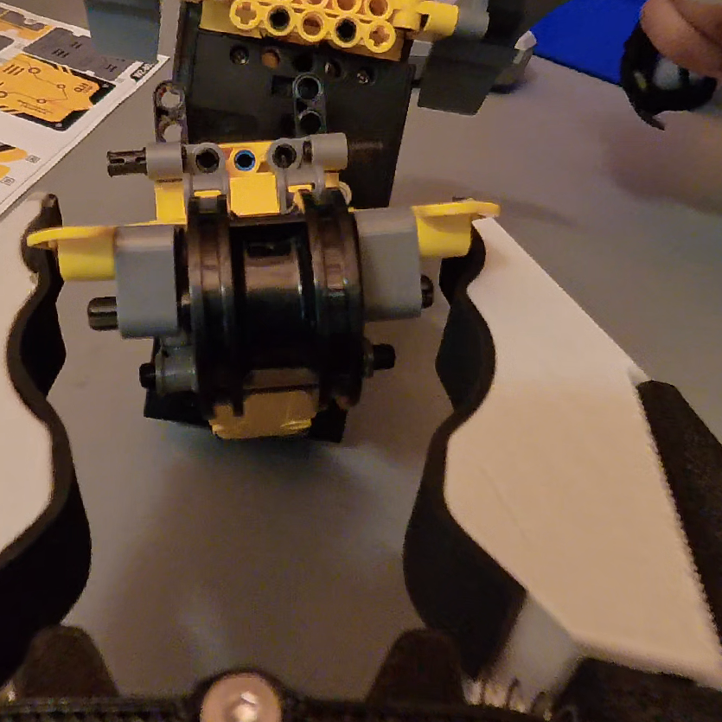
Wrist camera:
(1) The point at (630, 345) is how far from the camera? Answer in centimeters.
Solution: 29.2 centimeters.
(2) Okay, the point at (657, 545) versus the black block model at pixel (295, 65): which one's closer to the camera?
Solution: The point at (657, 545) sits closer.
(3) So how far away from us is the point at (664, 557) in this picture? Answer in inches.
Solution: Maybe 3.0 inches.
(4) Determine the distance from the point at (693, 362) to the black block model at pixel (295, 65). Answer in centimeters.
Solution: roughly 20.3 centimeters
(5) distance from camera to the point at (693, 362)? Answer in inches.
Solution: About 11.6 inches from the camera.
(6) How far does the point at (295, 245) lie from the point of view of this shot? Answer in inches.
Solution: Close to 4.3 inches.
